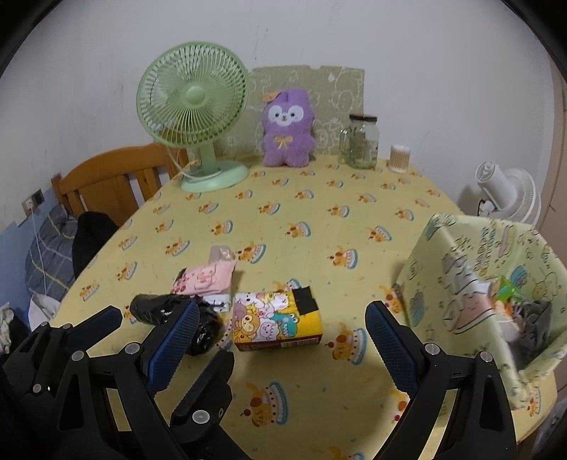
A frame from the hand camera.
What distance is the green desk fan @ <193, 106> from the camera at in cm?

30.1

What's the range from the camera to the wooden chair @ <110, 180> in cm?

66.6

Tell me how far it is between the small tub @ <399, 158> and the purple plush @ <289, 129>. Use cm.

29.1

Work out how far the colourful cartoon-print pack @ <276, 318> is from the green desk fan @ <193, 106>. Use cm.

35.6

Please tell me the depth of the small tub @ <399, 158> as seen from the camera. Use cm.

47.3

Tell which is farther away: the spot at <327, 218> or the colourful cartoon-print pack @ <276, 318>.

spot at <327, 218>

I need the actual distance from the black bag @ <160, 310> to the wooden chair @ <110, 180>, not the on-screen one. Use cm.

84.1

